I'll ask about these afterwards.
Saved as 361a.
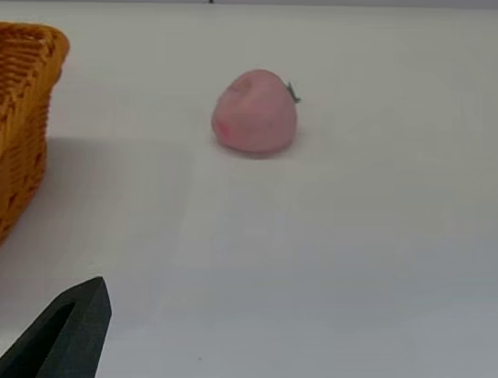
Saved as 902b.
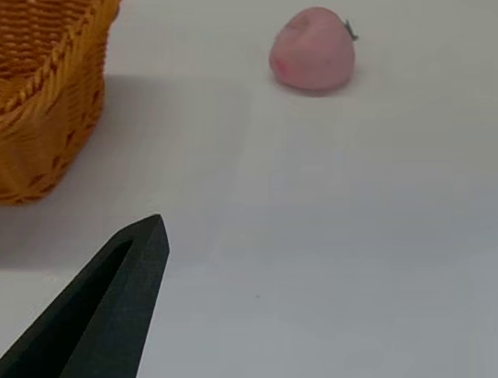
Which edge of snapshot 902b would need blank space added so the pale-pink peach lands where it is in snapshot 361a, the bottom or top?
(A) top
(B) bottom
(A)
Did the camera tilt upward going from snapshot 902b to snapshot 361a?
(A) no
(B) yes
(B)
